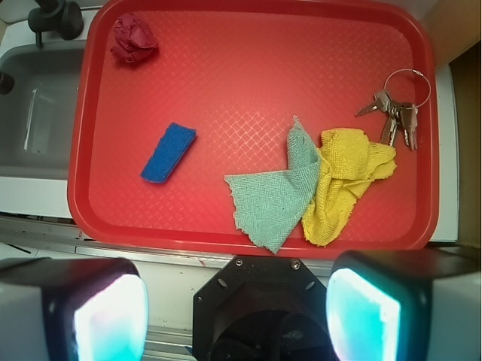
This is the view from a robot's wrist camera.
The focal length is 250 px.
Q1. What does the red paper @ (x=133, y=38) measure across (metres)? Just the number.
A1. 0.050

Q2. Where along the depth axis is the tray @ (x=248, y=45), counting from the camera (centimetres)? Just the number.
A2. 28.5

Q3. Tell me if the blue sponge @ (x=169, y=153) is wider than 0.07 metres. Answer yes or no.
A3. No

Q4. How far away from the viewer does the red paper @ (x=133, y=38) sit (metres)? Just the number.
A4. 0.251

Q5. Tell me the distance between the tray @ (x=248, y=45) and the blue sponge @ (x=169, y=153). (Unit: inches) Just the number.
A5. 6.2

